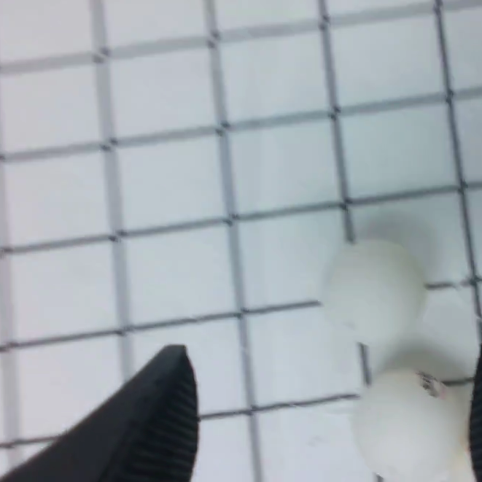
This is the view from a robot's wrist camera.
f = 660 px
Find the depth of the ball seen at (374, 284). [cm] 24.3 centimeters.
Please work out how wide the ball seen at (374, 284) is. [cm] 3.9 centimeters.
